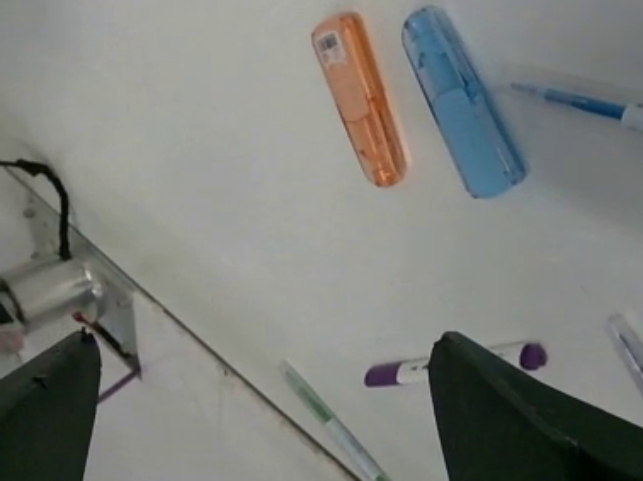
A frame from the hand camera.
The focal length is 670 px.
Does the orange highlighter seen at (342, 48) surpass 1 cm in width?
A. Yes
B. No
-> A
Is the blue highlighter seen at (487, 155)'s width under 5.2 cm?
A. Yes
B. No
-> A
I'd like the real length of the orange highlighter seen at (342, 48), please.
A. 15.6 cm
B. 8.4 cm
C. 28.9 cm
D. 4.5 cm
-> B
